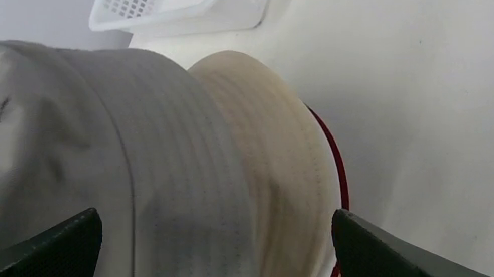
[request] If the white hat at (39, 134) should be pushed away from the cream hat at (291, 161), do the fingers go on its right or left side in the camera image?
[reply] right
[request] Between the cream hat at (291, 161) and the white hat at (39, 134), which would min() with key set to pixel x return, the white hat at (39, 134) or the cream hat at (291, 161)?
[reply] the white hat
